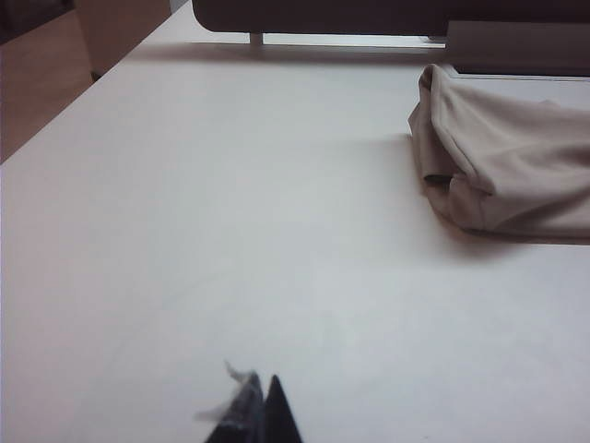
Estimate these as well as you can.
By how much should the gripper move forward to bring its tips level with the cloth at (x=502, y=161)? Answer in inches. Use a full sentence. Answer: The forward distance from the fingertips along the tool axis to the cloth is 10.2 inches.
Should the end effector go left or right so it's aligned with the cloth? Use a full sentence. Answer: The lateral correction needed for the cloth is to the right.
